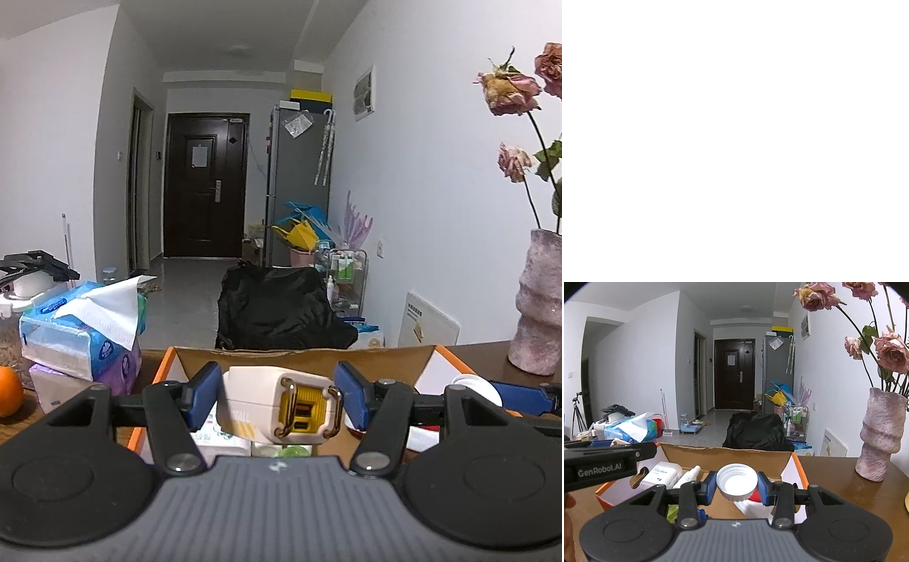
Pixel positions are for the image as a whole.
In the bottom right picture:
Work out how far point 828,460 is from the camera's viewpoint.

I'd estimate 1.4 feet.

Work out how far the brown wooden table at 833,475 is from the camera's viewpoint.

I'd estimate 1.2 feet.

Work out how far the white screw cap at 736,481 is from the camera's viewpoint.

I'd estimate 0.4 feet.

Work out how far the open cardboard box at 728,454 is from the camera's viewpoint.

I'd estimate 1.2 feet.

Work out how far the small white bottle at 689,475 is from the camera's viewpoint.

I'd estimate 1.1 feet.

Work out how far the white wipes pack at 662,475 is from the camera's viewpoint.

I'd estimate 1.0 feet.

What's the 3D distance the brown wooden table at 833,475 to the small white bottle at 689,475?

That's roughly 1.2 feet.

